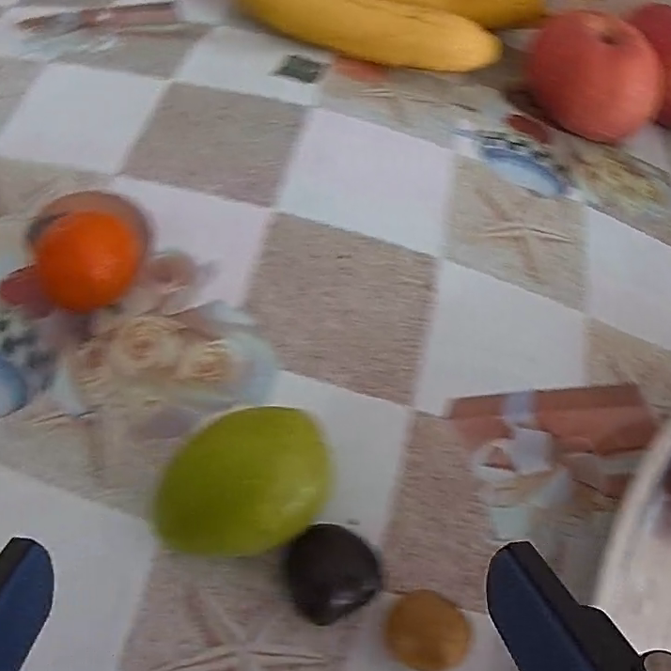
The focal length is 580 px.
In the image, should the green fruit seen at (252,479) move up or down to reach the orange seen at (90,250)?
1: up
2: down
1

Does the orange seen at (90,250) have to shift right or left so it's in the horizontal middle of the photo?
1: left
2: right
2

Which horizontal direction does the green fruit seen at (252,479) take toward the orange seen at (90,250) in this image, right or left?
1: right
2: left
2

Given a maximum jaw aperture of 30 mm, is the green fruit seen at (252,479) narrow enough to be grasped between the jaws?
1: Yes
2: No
2

